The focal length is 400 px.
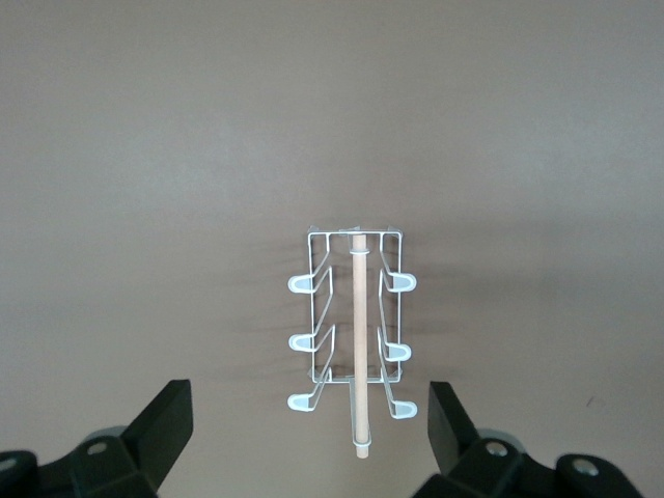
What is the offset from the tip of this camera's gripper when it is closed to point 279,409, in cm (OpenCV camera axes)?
(-7.6, 18.1, 46.0)

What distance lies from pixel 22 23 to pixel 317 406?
68.6 centimetres

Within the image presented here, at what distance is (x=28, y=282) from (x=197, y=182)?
0.306m

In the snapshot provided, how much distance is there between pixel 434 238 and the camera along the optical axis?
57.9 cm

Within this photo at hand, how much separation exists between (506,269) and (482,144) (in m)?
0.181

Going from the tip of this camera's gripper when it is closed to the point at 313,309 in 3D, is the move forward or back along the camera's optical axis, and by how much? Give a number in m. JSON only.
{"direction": "forward", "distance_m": 0.436}

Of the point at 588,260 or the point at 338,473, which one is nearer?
the point at 588,260

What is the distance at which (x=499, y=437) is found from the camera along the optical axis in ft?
2.038

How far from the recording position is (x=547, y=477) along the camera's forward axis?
0.334 feet

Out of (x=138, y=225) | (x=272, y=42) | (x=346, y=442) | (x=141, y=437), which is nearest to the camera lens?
(x=141, y=437)

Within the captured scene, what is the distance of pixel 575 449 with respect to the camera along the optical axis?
2.035 feet

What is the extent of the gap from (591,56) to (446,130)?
214 mm

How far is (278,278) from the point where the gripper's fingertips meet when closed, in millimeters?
436

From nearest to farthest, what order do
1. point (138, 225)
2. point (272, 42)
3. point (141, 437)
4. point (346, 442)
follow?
point (141, 437) → point (272, 42) → point (138, 225) → point (346, 442)

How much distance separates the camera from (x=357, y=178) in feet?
1.867

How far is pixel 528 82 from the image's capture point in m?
0.543

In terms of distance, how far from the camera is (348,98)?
1.814 feet

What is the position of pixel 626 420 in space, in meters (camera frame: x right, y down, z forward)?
(0.445, 0.256, 0.611)

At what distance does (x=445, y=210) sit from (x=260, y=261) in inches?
10.90

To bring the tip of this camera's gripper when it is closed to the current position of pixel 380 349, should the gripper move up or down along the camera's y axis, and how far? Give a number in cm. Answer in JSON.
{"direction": "down", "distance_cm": 8.0}

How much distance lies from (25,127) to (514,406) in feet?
2.721

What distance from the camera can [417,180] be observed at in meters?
0.567

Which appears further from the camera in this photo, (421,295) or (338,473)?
(338,473)

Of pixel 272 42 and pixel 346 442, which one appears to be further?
pixel 346 442

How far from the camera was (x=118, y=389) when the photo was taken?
2.055 ft

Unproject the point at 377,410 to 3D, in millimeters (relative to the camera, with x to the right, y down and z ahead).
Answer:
(65, 243, 621)

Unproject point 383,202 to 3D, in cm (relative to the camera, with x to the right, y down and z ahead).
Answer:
(6.8, -7.2, 57.3)
